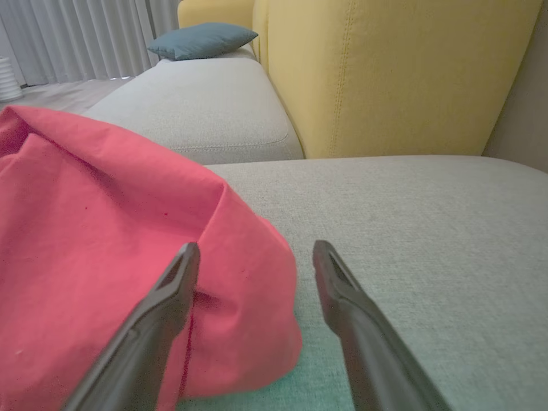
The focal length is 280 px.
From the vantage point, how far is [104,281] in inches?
4.89

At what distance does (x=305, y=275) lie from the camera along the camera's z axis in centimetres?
19.2

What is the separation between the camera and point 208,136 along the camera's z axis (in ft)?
1.782

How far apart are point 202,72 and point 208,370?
1.084m

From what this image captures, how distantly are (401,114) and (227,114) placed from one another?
1.086ft

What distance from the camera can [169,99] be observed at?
68.5 cm

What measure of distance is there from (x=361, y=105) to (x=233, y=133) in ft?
0.763

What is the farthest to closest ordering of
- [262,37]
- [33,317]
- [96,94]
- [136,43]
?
[136,43] > [96,94] > [262,37] > [33,317]

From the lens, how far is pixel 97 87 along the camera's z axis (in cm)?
285.7

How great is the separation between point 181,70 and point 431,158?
1.032 m

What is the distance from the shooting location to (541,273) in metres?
0.201

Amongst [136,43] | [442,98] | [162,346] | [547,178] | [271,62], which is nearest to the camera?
[162,346]

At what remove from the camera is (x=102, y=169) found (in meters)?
0.157

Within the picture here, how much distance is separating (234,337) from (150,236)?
2.94 inches

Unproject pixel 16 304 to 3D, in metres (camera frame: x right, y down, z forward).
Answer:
(-0.113, 0.043, 0.109)

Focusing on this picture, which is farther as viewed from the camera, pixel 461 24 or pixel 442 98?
pixel 442 98

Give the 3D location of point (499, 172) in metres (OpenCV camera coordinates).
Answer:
(0.270, -0.039, 0.355)

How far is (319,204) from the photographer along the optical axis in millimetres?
270

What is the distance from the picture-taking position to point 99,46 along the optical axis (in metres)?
3.110

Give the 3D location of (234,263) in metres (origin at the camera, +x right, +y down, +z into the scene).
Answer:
(-0.018, 0.026, 0.123)

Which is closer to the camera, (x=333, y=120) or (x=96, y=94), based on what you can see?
(x=333, y=120)

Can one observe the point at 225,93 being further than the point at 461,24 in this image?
Yes

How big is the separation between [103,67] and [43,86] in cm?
71.1
